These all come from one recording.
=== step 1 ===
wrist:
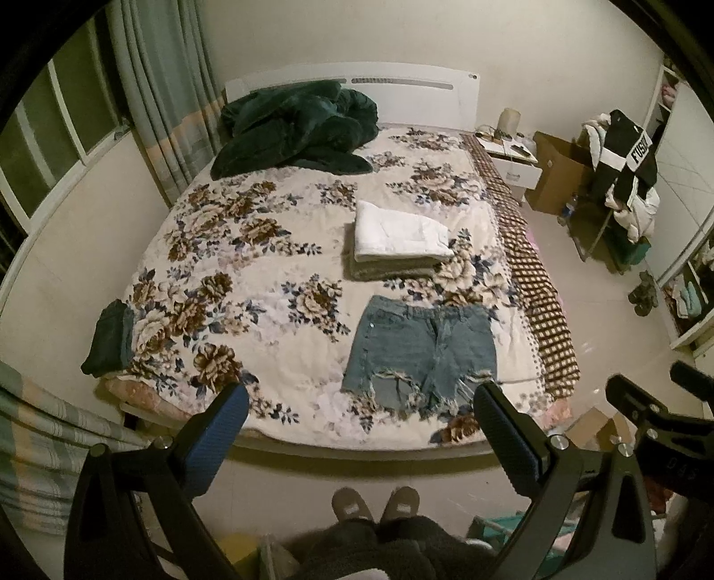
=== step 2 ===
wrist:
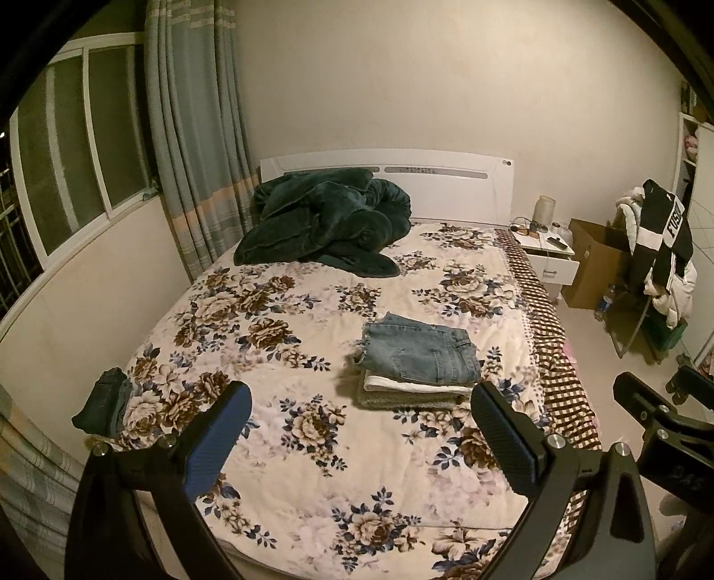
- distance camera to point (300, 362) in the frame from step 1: 0.739 m
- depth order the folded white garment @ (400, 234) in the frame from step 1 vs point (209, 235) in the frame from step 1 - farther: point (209, 235) in the frame from step 1
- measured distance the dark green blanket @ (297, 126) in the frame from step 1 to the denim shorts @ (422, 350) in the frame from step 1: 1.164 m
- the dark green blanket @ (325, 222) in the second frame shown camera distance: 1.221 m
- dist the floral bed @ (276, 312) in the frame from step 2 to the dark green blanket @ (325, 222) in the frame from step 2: 0.474 m
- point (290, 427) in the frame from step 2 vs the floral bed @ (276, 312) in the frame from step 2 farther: the floral bed @ (276, 312) in the frame from step 2
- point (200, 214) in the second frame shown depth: 1.385 m
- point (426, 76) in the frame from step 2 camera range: 1.262 m
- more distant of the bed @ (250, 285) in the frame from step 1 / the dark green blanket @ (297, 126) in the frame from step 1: the dark green blanket
